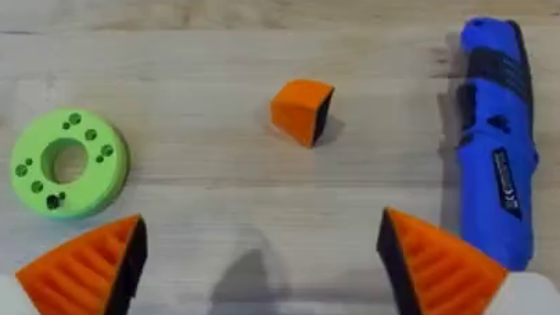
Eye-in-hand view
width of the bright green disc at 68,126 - 4 in
